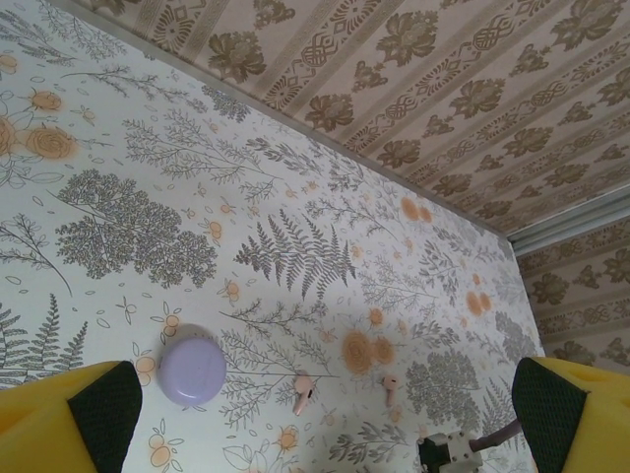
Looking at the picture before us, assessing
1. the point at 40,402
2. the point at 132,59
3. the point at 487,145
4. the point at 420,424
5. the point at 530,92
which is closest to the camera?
the point at 40,402

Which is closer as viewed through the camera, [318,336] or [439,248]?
[318,336]

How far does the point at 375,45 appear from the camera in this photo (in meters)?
0.435

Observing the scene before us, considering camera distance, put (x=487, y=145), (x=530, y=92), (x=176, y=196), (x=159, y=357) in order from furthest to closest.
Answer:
(x=487, y=145)
(x=530, y=92)
(x=176, y=196)
(x=159, y=357)

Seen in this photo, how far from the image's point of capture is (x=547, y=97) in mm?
508

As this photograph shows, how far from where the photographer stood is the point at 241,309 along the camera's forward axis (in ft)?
1.114

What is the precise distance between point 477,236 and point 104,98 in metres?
0.627

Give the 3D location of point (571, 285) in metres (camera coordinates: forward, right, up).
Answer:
(0.756, 0.504, -0.096)

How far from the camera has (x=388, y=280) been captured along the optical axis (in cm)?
48.8

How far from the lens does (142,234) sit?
309mm

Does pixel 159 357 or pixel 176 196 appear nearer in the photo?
pixel 159 357

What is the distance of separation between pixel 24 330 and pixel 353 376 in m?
0.281

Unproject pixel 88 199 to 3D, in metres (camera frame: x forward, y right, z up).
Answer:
(0.292, -0.177, 0.029)

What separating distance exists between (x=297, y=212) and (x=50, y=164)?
0.233m

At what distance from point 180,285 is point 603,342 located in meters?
0.749

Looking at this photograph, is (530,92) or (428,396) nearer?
(428,396)

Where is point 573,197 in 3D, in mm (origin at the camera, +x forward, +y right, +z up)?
(729, 490, 76)

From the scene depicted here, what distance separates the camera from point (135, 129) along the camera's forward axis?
1.125 ft

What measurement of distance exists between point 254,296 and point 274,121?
0.227m

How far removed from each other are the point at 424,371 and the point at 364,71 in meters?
0.372

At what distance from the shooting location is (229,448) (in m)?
0.286

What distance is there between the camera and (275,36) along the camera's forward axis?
0.421 metres

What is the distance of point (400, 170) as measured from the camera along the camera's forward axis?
0.638 metres
